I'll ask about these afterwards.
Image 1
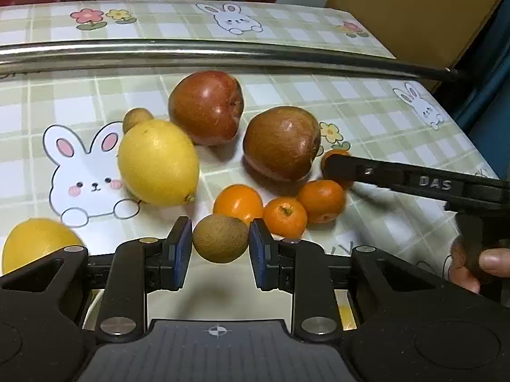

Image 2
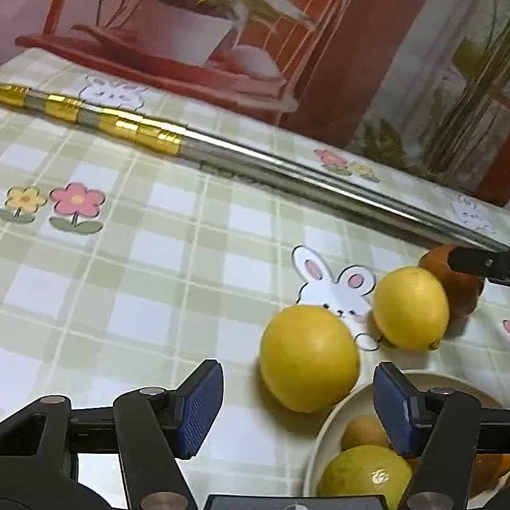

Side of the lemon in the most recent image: right.
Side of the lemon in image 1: left.
